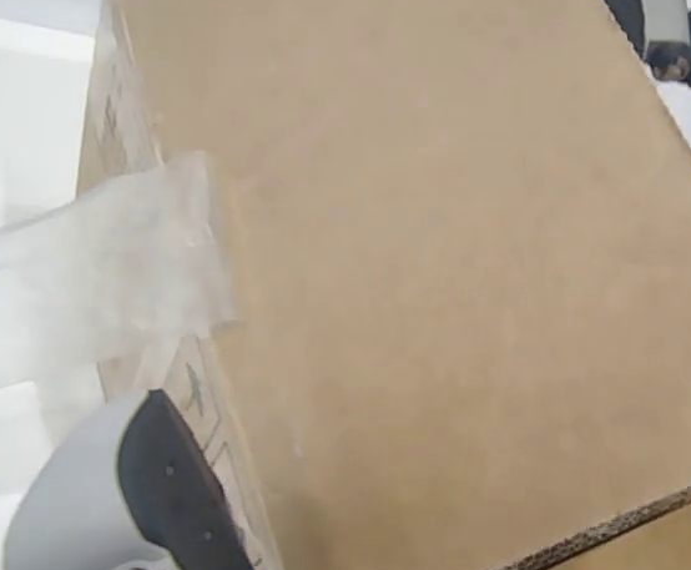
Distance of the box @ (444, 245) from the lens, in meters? 0.125 m.
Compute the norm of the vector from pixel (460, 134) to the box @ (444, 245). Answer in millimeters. I'd say 24 mm.
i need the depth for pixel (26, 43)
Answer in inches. The depth is 17.0 in.
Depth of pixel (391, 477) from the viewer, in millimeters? 119 mm.
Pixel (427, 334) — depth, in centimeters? The depth is 12.2 cm.
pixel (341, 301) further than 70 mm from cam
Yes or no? Yes.
